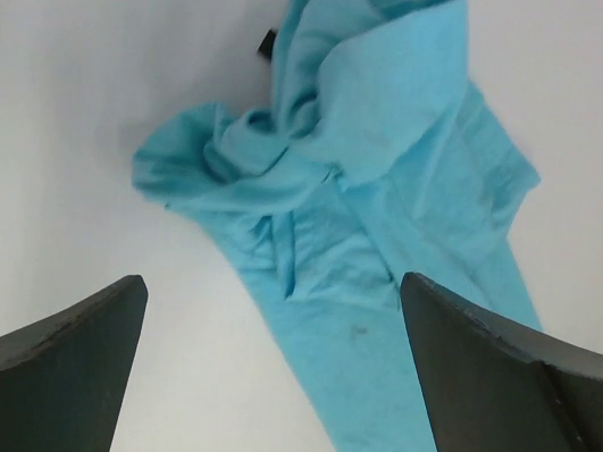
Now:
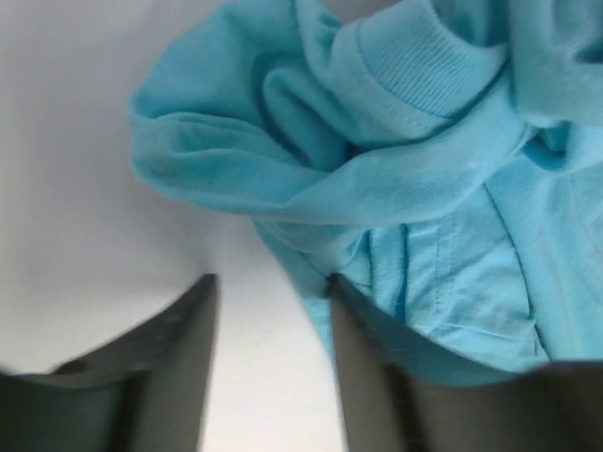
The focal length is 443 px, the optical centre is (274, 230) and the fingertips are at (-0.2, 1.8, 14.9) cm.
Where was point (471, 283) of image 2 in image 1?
[340, 257]
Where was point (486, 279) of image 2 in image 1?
[351, 255]
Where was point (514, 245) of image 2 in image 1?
[367, 234]
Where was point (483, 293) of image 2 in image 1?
[349, 263]
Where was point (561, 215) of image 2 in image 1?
[396, 215]
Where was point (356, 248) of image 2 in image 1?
[262, 234]
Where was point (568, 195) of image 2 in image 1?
[396, 203]
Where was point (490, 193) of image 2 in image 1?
[346, 202]
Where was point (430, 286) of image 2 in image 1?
[309, 257]
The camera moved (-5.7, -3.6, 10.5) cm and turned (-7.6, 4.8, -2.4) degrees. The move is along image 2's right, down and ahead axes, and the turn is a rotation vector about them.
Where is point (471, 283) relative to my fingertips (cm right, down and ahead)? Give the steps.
Match in image 1: (340, 257)
Lens distortion: small
Without the rotation = (340, 257) rotated by (7.6, -4.8, 2.4) degrees = (302, 200)
Disparity in x = 302 - 471 = -169 px
Pixels from centre = 302 - 274 = 28 px
Depth = (focal length * move right - pixels from centre * move ahead) / disparity = (443 * (-5.7) - 28 * 10.5) / (-169) = (-2525.1 - 294) / (-169) = -2819.1 / (-169) = 16.7 cm
Right of the camera = (x - centre x) * depth / focal length = (471 - 274) * 16.7 / 443 = 7.4 cm
Down from the camera = (y - centre y) * depth / focal length = (283 - 230) * 16.7 / 443 = 2.0 cm
From the fingertips = (right, down, depth) - fingertips = (7.4, 2.0, 16.7) - (-0.2, 1.8, 14.9) = (7.6, 0.2, 1.8) cm
Is that point where the fingertips would close? no
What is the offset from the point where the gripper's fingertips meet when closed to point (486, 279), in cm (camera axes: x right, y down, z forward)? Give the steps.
Match in image 1: (351, 255)
Lens distortion: small
Without the rotation = (351, 255) rotated by (7.6, -4.8, 2.4) degrees = (313, 199)
Disparity in x = 313 - 486 = -173 px
Pixels from centre = 313 - 274 = 39 px
Depth = (focal length * move right - pixels from centre * move ahead) / disparity = (443 * (-5.7) - 39 * 10.5) / (-173) = (-2525.1 - 409.5) / (-173) = -2934.6 / (-173) = 17.0 cm
Right of the camera ~ 8.3 cm
Down from the camera ~ 1.9 cm
From the fingertips = (right, down, depth) - fingertips = (8.3, 1.9, 17.0) - (-0.2, 1.8, 14.9) = (8.5, 0.1, 2.1) cm
Is that point where the fingertips would close? no
